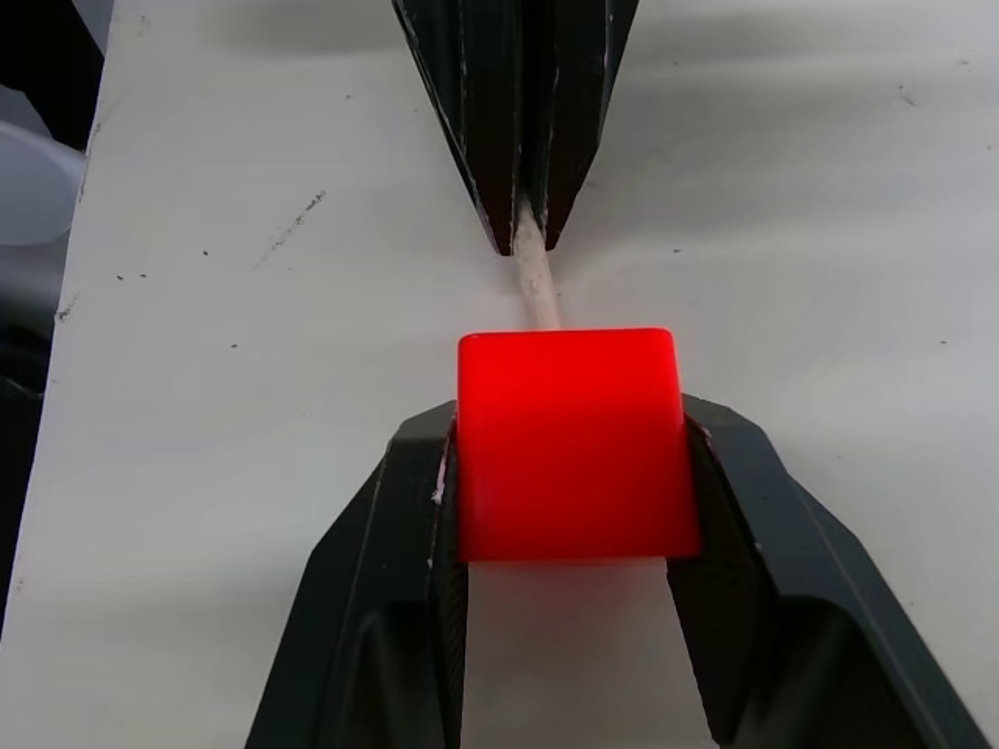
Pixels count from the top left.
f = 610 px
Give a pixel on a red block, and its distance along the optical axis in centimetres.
x=573, y=442, 7.6cm
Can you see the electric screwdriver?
nope
